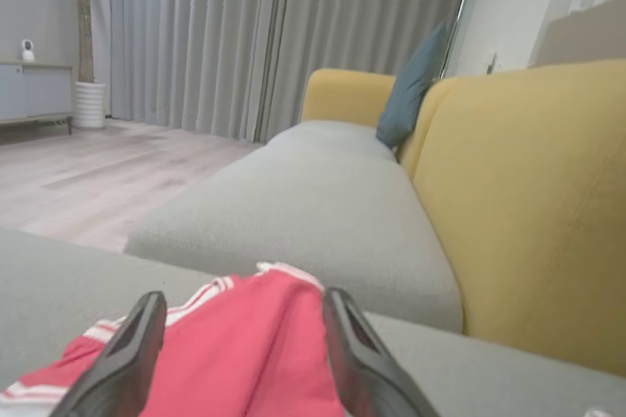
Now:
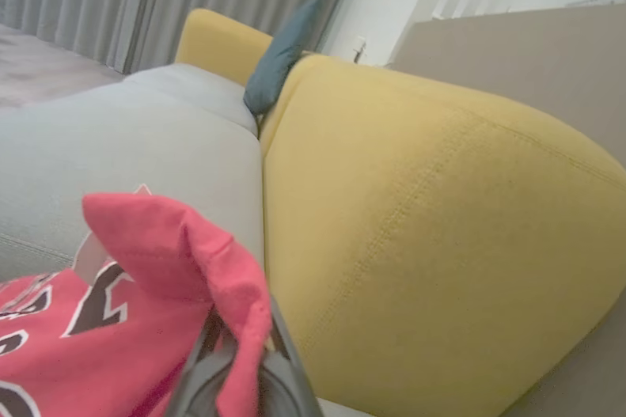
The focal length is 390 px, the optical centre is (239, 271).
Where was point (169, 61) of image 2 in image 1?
[294, 122]
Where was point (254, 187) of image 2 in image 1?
[416, 203]
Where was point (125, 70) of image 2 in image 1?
[255, 139]
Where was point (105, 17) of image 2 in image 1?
[235, 99]
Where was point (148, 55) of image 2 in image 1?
[274, 123]
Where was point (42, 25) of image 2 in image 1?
[185, 119]
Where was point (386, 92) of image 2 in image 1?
[554, 80]
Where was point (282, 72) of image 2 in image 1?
[415, 101]
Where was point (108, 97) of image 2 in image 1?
[269, 154]
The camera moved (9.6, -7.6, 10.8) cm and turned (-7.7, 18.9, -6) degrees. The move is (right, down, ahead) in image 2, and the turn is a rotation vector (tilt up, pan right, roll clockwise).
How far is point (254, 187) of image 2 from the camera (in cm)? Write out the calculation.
In image 1: (416, 203)
Lens distortion: small
Without the rotation = (416, 203) rotated by (7.7, -18.9, 6) degrees = (288, 167)
Parallax in x = 288 - 254 = 34 px
Pixels from centre = 288 - 239 = 49 px
Depth = (focal length * move right - pixels from centre * move ahead) / parallax = (390 * 9.6 - 49 * 10.8) / 34 = (3744 - 529.2) / 34 = 3214.8 / 34 = 94.6 cm
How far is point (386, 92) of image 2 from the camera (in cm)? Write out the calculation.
In image 1: (554, 80)
Lens distortion: too large to triangulate
Depth by eye: about 55.1 cm
